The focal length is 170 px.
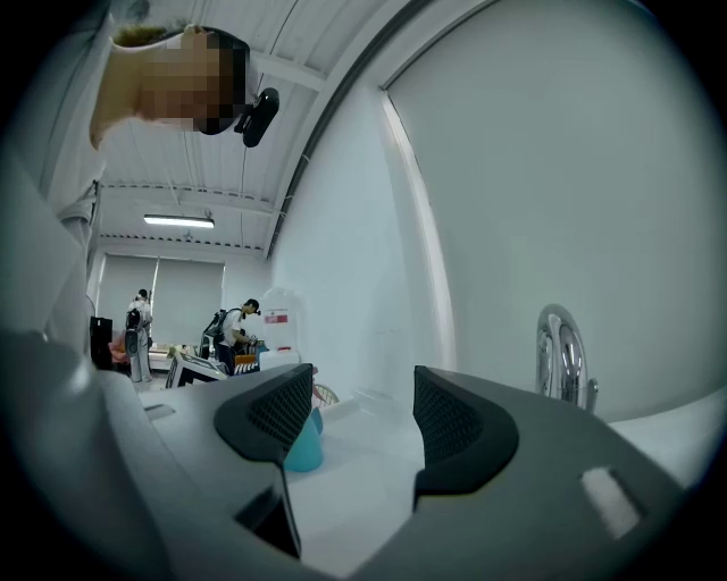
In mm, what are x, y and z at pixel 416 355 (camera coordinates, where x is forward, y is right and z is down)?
(394, 126, 174)

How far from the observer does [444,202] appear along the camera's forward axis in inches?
20.36

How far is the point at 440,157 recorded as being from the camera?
0.523 meters

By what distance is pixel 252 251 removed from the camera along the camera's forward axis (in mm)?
3533

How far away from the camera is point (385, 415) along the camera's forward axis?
0.414 metres

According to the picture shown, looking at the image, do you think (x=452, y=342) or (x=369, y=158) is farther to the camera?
(x=369, y=158)

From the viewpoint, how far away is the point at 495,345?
1.215ft

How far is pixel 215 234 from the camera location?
106.61 inches

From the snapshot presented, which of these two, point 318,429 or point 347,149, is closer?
point 318,429

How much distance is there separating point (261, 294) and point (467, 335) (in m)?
4.015

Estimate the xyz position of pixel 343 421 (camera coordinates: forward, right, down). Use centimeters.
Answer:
(39.7, -5.9, 37.7)

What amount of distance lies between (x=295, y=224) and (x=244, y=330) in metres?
2.743

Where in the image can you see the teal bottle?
(300,449)

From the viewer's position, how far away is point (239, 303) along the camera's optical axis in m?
3.201

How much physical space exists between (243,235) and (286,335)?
292.1 centimetres

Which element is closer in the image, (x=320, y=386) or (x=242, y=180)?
(x=320, y=386)

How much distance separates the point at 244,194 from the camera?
1954 millimetres

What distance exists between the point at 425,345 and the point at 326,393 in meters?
0.605
